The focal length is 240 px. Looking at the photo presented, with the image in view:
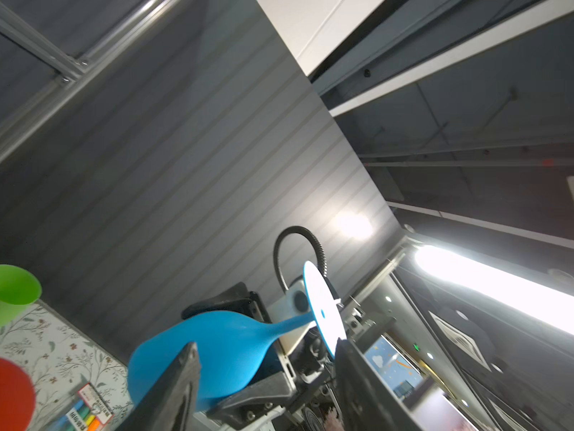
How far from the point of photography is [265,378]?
0.792 ft

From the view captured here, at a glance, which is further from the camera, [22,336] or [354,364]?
[22,336]

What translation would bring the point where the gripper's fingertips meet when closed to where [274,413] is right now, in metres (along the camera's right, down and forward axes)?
(-0.003, 0.125, 0.135)

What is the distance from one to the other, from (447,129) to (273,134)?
2.933 metres

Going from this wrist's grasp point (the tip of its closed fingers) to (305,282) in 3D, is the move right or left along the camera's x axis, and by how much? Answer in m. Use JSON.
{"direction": "right", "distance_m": 0.022}

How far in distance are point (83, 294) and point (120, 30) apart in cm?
66.6

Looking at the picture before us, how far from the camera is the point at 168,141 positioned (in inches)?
25.54

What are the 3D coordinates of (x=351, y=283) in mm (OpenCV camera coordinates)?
(229, 233, 901)

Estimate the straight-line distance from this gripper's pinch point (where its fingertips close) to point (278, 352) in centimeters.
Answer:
17.3

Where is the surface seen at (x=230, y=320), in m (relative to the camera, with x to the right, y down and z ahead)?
(-0.047, 0.080, 0.194)

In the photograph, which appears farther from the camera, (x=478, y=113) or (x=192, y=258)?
(x=478, y=113)

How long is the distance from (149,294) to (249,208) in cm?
38.7

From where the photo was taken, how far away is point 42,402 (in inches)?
17.21

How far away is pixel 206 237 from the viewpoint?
720 millimetres

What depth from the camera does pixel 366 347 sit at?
73.6cm

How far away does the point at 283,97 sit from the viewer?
0.723 meters

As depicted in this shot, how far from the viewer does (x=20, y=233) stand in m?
0.578

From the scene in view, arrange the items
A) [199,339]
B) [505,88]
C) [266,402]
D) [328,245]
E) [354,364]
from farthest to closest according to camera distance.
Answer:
1. [505,88]
2. [328,245]
3. [266,402]
4. [199,339]
5. [354,364]

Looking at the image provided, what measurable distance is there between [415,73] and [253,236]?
177.2cm

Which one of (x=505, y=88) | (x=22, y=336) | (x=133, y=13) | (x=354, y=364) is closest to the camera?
(x=354, y=364)

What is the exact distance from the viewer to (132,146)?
62.3cm

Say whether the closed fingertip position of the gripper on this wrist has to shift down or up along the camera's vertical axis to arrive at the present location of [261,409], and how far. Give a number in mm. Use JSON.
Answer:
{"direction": "down", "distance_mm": 112}

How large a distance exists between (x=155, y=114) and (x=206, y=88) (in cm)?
15.5

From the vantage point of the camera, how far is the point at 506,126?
242.2 cm

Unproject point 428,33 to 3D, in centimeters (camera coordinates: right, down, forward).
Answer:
(128.3, -155.9, 232.5)

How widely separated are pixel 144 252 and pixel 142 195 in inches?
6.18

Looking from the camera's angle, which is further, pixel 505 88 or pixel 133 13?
pixel 505 88
